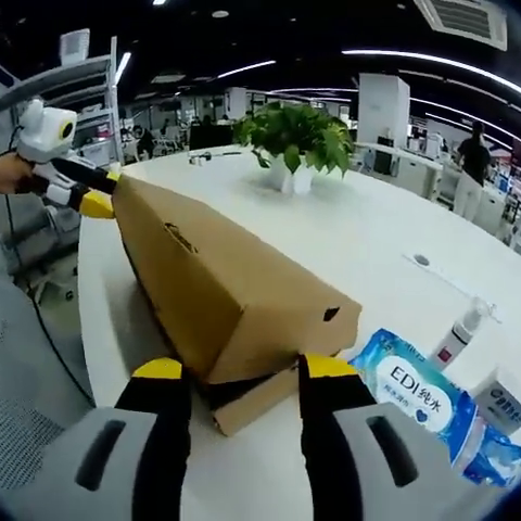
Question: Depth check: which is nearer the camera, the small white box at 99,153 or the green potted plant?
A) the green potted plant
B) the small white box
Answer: A

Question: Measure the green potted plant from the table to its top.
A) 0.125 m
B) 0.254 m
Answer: B

